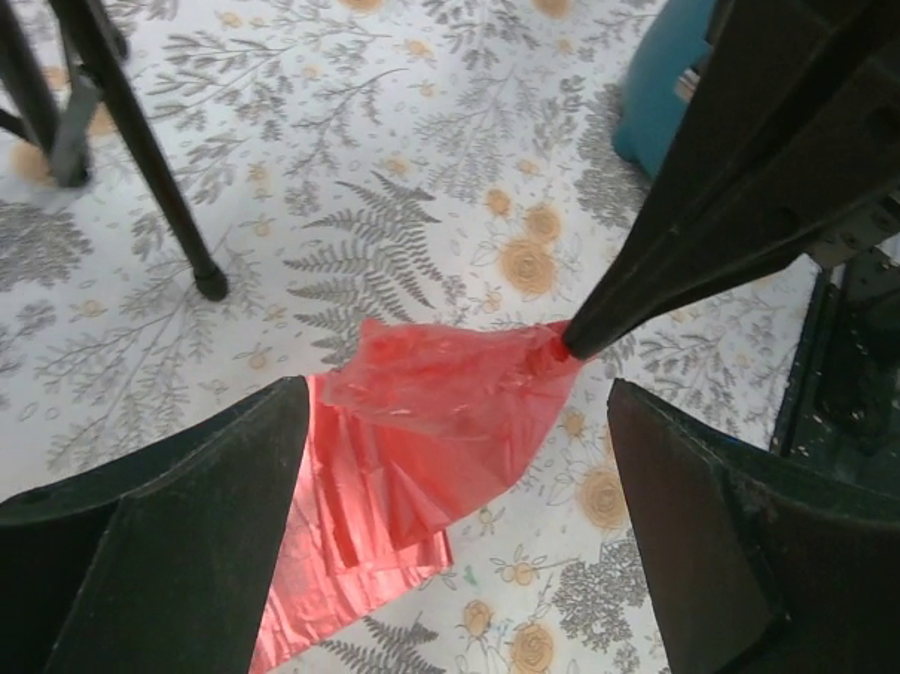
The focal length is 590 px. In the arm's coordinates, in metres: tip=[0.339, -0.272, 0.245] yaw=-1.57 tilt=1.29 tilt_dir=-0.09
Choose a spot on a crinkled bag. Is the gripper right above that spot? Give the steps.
Crinkled bag: pixel (438, 417)
Where the gripper would land: (429, 418)
Offset right in the picture ≈ 0.003 m
Offset up in the picture ≈ 0.001 m
Picture right, in the arm's axes = (cos(yaw), sin(yaw)) = (cos(-1.57), sin(-1.57)) = (0.001, -1.000)
Picture up, in the arm's axes = (-sin(yaw), cos(yaw)) = (1.000, 0.001)
Move = offset right · picture right + offset up · picture up = 0.003 · (0.001, -1.000) + 0.001 · (1.000, 0.001) = (0.001, -0.003) m
Goal = tip + move = (0.339, -0.272) + (0.001, -0.003) = (0.340, -0.275) m
Length of the move = √(0.001² + (-0.003)²) = 0.003 m
Lined up (within 0.02 m)? 0.003 < 0.02, so yes
